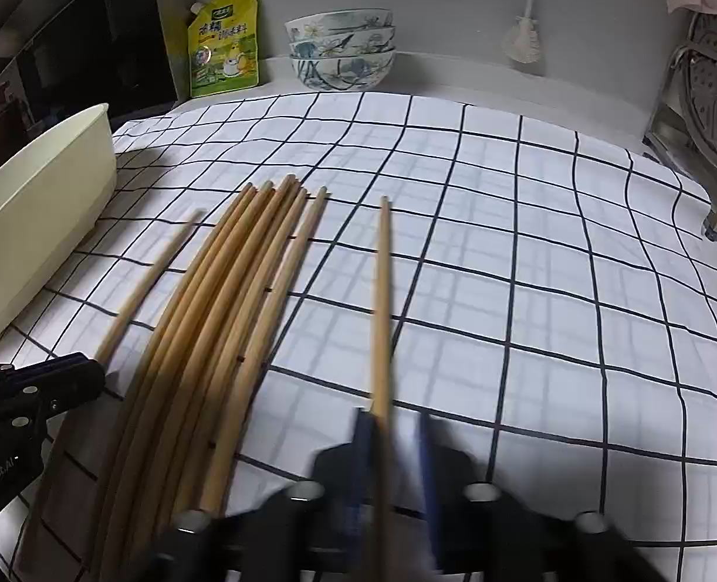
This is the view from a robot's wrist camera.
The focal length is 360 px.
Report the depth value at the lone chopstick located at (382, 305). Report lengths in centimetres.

Looks like 16cm.

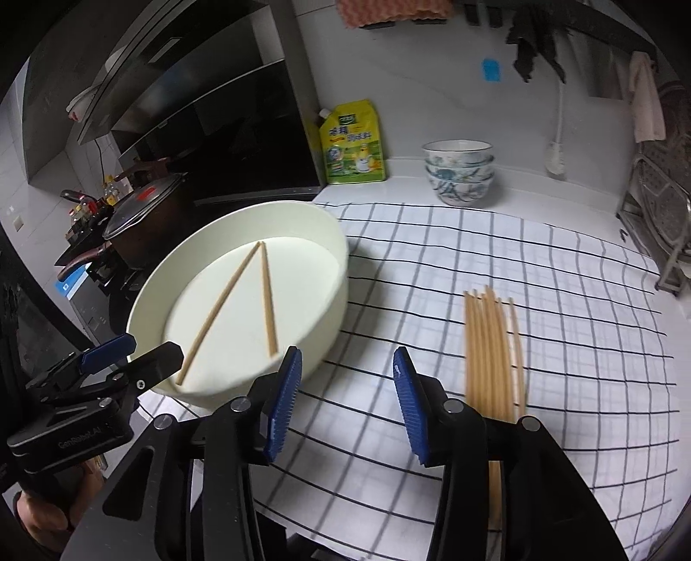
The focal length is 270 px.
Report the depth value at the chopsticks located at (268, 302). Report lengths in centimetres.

Looks like 30cm.

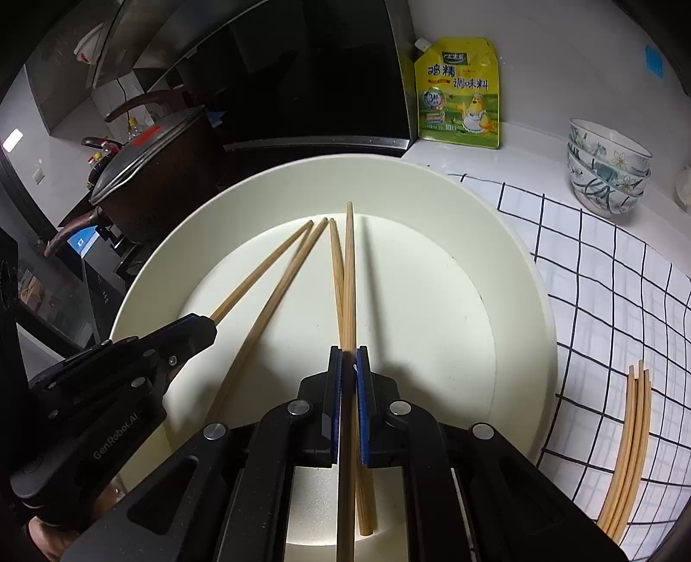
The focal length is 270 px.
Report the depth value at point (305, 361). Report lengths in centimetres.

Looks like 17cm.

